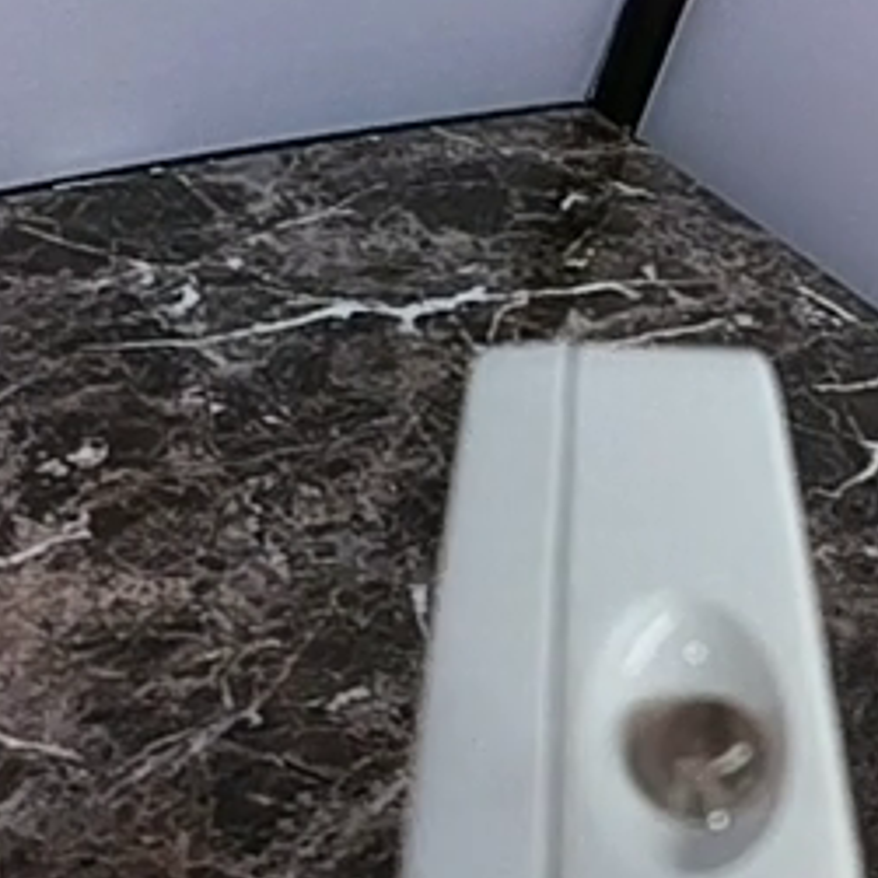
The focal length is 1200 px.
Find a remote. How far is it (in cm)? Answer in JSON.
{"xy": [624, 851], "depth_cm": 4.5}
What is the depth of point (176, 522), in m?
0.385
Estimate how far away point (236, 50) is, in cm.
59.0
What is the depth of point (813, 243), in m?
0.804
